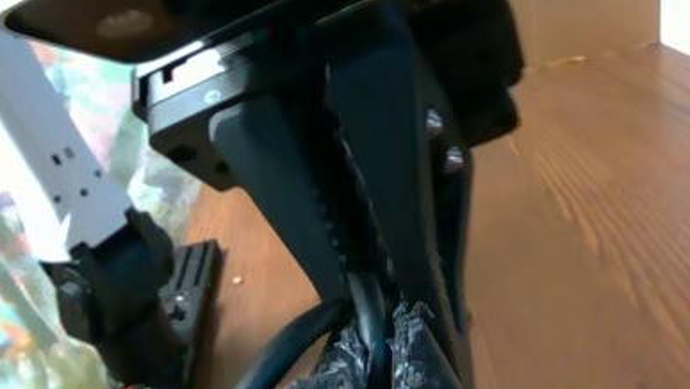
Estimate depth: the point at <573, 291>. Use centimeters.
50.8 cm
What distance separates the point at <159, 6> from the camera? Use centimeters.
9.9 cm
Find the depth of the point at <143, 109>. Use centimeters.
15.4 cm
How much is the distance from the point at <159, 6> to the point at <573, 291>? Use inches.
19.1 in
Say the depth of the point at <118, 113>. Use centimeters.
101.1 cm
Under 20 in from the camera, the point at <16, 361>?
no
